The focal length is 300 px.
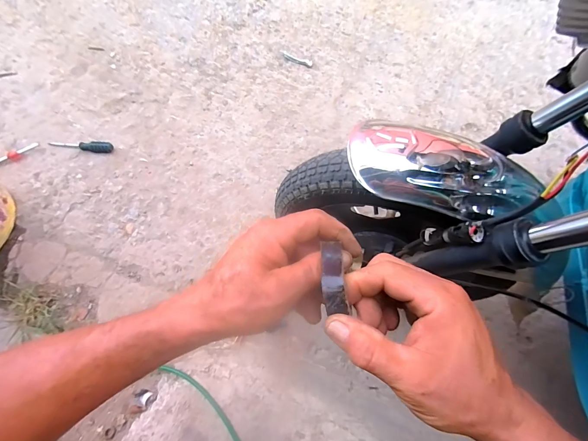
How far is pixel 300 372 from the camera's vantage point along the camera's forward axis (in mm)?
665

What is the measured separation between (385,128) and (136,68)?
3.378 feet

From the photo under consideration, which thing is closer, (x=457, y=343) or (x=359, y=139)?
(x=457, y=343)

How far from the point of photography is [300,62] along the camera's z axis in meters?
1.086

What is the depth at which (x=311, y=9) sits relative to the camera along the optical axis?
120.9cm

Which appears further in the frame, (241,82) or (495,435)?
(241,82)

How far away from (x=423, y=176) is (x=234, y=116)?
0.770m

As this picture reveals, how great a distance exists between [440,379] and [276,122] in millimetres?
913

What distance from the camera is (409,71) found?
108.5cm

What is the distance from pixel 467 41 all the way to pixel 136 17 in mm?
1290

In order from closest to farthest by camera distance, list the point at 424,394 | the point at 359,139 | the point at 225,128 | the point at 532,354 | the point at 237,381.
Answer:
the point at 424,394 → the point at 359,139 → the point at 237,381 → the point at 532,354 → the point at 225,128

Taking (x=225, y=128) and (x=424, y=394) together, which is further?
(x=225, y=128)

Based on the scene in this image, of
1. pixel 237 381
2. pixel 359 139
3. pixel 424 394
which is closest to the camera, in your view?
pixel 424 394

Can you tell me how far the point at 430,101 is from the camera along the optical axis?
104.7cm

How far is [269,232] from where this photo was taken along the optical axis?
0.220 metres

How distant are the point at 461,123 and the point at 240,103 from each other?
2.463 feet

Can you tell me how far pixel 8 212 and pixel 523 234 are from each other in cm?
109.7

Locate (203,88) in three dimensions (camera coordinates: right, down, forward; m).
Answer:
(-0.311, -0.453, 1.021)

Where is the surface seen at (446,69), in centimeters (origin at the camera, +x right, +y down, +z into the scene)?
(57.0, -56.2, 111.0)

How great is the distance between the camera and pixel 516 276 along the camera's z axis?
0.437 meters

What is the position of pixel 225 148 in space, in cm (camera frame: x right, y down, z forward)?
(-21.3, -22.1, 92.0)

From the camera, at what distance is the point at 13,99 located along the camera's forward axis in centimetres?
97.3

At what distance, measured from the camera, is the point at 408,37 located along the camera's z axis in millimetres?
1154
